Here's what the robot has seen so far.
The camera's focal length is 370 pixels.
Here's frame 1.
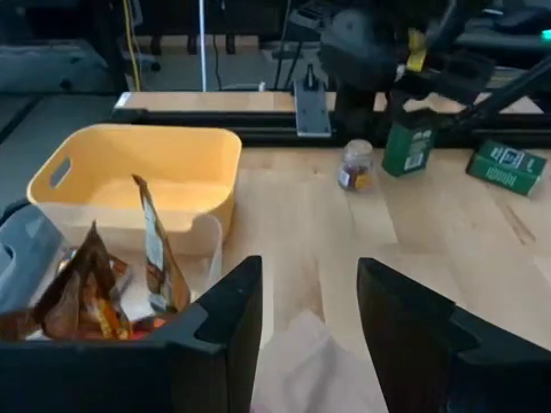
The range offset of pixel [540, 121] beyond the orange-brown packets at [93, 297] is 0.354 metres.
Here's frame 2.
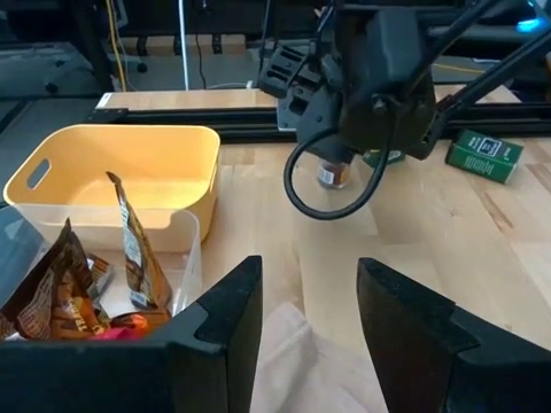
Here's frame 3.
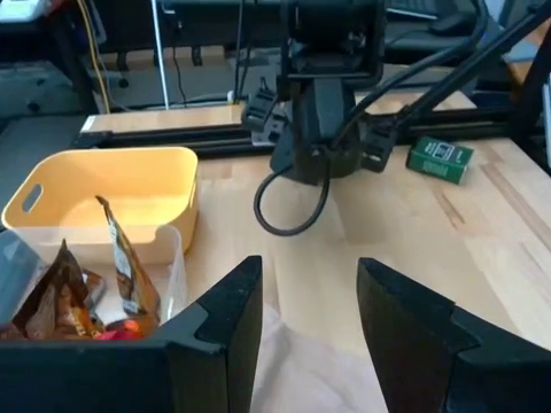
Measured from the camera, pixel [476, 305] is 0.409 metres away.
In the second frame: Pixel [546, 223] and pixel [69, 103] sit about 2.889 metres from each other.
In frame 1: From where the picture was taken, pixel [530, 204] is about 0.494 metres away.
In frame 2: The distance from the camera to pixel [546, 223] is 0.459 metres.
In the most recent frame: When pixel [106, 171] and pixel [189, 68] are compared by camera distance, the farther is pixel [189, 68].
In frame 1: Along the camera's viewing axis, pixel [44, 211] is 0.354 metres out.
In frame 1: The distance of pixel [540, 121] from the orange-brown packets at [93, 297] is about 0.698 metres.
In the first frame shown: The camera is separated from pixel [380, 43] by 0.271 metres.
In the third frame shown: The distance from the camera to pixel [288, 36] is 0.319 metres.
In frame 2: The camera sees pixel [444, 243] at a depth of 0.433 metres.
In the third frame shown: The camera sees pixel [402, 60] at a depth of 0.865 metres.
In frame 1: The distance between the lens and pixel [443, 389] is 0.061 metres.
